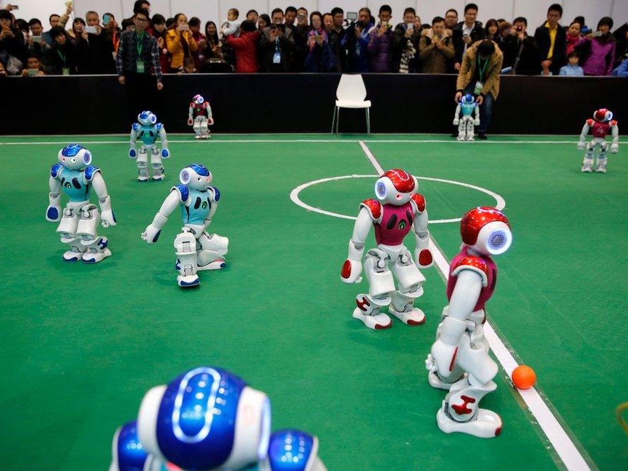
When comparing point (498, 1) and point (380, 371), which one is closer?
point (380, 371)

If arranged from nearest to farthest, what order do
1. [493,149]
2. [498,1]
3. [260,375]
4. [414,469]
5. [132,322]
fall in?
[414,469]
[260,375]
[132,322]
[493,149]
[498,1]

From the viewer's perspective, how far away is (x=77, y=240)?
5377 millimetres

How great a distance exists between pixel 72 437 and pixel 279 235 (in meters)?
3.48

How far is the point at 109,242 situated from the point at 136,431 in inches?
179

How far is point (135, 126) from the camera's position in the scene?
27.3 ft

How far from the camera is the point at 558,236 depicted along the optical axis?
6148 millimetres

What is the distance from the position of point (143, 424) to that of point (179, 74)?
12133 millimetres

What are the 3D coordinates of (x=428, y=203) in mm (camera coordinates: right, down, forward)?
(1512, -417, 7273)

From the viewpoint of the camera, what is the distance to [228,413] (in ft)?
4.82

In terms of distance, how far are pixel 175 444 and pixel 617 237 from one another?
6.00 meters

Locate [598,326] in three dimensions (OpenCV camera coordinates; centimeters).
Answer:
(217, 69, 421)

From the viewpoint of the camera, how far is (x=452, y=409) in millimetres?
3058

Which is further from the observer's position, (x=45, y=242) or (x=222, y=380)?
(x=45, y=242)

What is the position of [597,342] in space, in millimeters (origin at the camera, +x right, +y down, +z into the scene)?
(2040, 770, 3986)

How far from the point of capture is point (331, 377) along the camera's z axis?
11.6 ft

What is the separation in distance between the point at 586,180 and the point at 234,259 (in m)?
6.18

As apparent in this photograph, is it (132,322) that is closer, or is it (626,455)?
(626,455)

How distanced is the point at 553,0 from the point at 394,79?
8.50m

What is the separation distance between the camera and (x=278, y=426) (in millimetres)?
3087

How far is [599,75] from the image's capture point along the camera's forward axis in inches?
520

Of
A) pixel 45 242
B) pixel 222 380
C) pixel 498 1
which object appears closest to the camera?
pixel 222 380

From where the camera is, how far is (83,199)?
537 centimetres
